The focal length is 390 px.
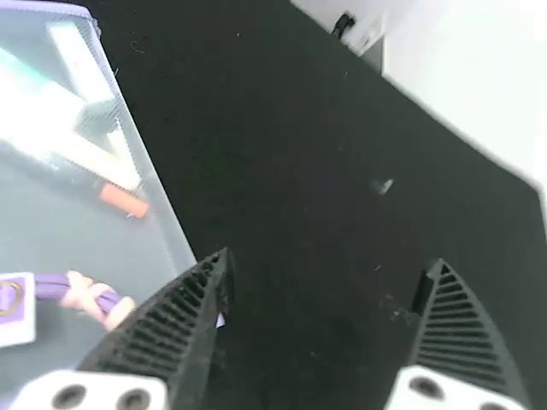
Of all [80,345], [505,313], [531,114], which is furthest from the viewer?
[531,114]

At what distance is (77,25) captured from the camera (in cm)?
26.5

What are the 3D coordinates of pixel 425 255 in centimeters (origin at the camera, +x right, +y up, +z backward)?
(14.3, -5.0, -35.5)

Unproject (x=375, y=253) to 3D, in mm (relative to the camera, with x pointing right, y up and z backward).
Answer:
(89, -43, -321)

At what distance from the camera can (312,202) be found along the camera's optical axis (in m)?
0.307

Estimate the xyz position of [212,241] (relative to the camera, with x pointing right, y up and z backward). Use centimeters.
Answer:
(-3.6, -2.6, -25.1)

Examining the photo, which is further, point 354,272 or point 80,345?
point 354,272

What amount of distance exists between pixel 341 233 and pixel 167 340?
235 millimetres

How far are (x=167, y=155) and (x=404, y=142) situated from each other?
264 mm

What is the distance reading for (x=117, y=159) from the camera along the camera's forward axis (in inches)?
9.58

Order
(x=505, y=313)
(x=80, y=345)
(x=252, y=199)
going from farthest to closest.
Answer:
(x=505, y=313) > (x=252, y=199) > (x=80, y=345)

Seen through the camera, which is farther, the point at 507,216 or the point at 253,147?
the point at 507,216

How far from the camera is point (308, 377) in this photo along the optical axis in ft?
0.828

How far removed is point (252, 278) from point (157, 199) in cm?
7.9

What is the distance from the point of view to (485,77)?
75.0cm

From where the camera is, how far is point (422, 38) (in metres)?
0.986

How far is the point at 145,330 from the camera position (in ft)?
0.301

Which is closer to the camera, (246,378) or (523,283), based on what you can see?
(246,378)

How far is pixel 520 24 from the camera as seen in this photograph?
2.349ft

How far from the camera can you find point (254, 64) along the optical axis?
1.106 ft

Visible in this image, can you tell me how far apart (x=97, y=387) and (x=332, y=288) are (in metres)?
0.228

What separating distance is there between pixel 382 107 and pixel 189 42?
216 millimetres

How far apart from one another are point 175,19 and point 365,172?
20.7cm
